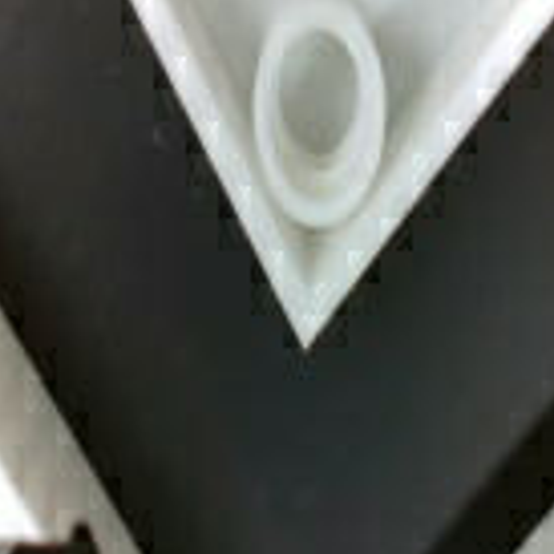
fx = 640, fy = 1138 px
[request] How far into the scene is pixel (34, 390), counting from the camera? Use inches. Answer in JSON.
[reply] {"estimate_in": 7.5}
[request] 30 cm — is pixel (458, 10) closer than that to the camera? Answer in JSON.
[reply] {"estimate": true}
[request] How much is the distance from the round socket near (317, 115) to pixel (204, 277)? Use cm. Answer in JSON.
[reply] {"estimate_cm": 4.3}
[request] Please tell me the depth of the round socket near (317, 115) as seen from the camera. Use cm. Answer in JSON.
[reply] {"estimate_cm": 18.1}
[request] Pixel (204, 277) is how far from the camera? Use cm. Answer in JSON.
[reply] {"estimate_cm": 19.0}
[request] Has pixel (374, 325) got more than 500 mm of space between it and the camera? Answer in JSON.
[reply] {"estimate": false}
